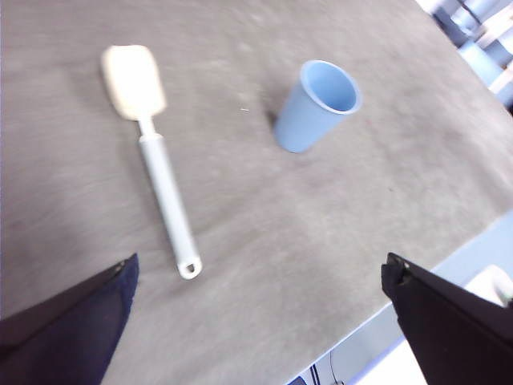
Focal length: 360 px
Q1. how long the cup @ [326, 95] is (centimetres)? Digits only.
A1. 11.8

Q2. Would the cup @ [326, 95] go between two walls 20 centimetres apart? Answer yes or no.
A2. yes

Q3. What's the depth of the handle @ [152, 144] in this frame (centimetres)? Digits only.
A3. 40.1

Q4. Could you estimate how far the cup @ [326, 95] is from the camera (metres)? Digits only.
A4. 0.476

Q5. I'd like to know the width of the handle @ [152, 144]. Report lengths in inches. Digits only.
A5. 0.9

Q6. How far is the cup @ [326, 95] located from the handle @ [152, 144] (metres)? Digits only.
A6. 0.230

